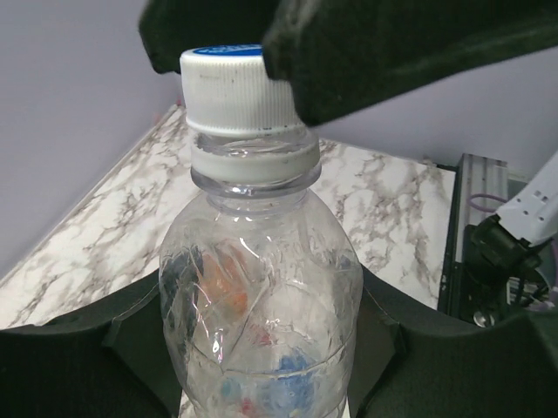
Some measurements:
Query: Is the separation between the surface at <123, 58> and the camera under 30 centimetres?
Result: No
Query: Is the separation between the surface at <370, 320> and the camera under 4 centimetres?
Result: No
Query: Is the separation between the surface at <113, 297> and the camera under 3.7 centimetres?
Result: No
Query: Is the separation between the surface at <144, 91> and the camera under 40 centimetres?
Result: No
